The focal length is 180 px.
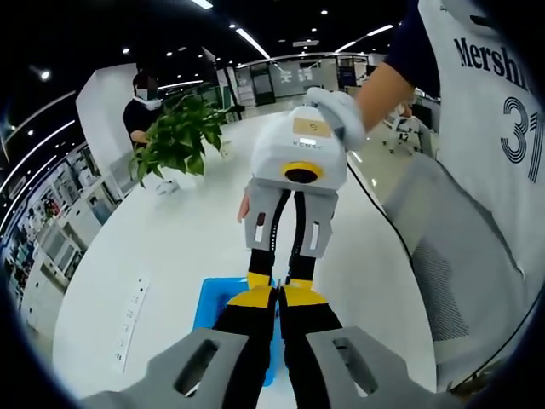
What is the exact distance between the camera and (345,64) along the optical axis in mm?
4193

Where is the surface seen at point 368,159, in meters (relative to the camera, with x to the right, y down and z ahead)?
(1.209, -0.606, 2.075)

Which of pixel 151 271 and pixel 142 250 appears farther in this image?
pixel 142 250

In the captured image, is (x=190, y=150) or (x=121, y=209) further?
(x=121, y=209)

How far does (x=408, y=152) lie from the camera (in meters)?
2.05

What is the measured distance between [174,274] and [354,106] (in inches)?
17.52

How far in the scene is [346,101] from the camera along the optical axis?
115 mm

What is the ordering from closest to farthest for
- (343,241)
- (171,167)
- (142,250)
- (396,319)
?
1. (396,319)
2. (343,241)
3. (142,250)
4. (171,167)

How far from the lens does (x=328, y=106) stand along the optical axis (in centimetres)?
12.0

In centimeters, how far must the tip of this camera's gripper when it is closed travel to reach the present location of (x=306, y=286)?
4.5

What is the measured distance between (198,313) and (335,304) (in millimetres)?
218

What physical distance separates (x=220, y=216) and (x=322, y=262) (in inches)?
11.95

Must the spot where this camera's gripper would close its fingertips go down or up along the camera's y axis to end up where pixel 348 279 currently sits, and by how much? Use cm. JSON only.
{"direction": "down", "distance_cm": 7.0}

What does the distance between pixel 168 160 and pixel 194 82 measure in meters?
5.91

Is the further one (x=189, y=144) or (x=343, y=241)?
(x=189, y=144)

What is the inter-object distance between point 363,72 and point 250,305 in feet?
20.89

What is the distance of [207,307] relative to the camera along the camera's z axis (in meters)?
0.25

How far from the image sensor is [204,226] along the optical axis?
1.533 feet

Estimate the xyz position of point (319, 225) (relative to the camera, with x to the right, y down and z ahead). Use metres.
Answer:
(0.041, 0.018, 0.163)

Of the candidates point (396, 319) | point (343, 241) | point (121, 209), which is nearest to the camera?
point (396, 319)

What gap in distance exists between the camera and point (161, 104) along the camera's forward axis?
1.10 metres

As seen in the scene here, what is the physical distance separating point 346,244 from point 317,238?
0.700ft

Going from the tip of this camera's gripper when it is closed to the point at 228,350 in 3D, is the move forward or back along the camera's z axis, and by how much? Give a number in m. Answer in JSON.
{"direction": "back", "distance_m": 0.071}

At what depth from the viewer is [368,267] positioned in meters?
0.28

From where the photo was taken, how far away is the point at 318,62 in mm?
4543

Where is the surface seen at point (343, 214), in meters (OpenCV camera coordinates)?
(0.161, 0.019, 0.405)

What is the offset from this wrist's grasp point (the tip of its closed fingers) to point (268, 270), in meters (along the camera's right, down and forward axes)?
(-0.010, 0.000, 0.040)
